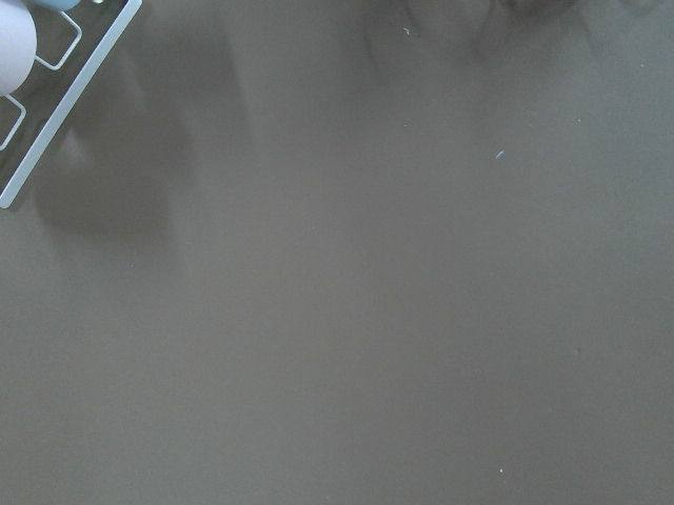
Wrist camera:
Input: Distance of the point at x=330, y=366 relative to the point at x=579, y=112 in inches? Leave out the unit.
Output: 11.6
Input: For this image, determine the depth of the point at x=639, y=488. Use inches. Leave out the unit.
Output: 14.2
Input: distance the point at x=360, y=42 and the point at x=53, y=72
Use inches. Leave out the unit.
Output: 10.8
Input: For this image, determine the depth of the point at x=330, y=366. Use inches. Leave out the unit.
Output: 15.2
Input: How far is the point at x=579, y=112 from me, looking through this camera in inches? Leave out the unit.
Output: 16.0
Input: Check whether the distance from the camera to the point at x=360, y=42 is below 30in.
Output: Yep.
